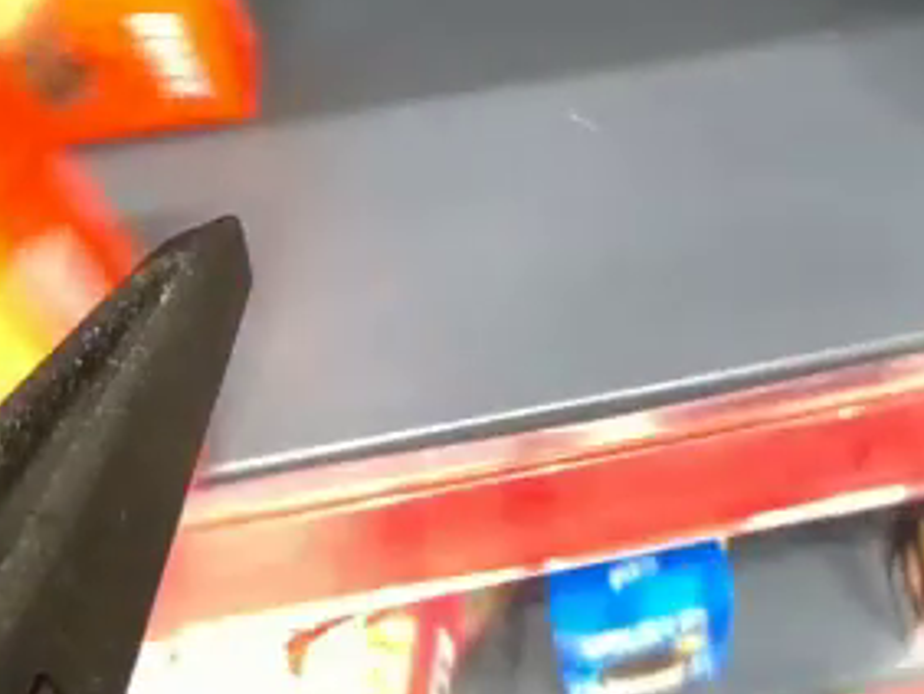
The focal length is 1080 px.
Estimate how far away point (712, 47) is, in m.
0.365
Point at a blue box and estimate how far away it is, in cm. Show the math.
Location: (637, 610)
Endpoints: (556, 642), (733, 607)
Apparent size = √((733 - 556)² + (642 - 607)²) = 180 px
Real size ≈ 9.5 cm
Depth = focal length · real size / apparent size = 1080 · 9.5 / 180 = 57.0 cm
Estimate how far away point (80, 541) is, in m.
0.087
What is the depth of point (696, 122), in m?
0.347
